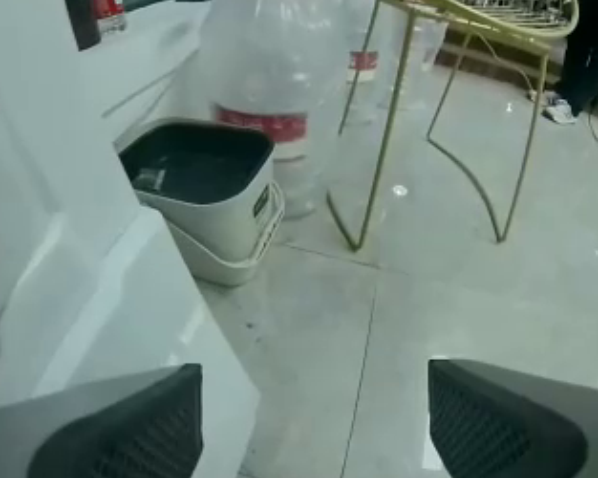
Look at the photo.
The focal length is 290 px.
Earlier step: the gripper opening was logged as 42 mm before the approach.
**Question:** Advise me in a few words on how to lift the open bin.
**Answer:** Grip its handle and keep it upright.

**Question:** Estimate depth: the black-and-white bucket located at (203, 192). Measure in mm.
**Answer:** 472 mm

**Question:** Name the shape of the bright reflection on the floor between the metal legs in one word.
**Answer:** Round

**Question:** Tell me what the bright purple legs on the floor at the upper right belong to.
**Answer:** The legs are yellowish-gold, and look like a chair's.

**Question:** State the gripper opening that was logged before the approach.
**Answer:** 42 mm

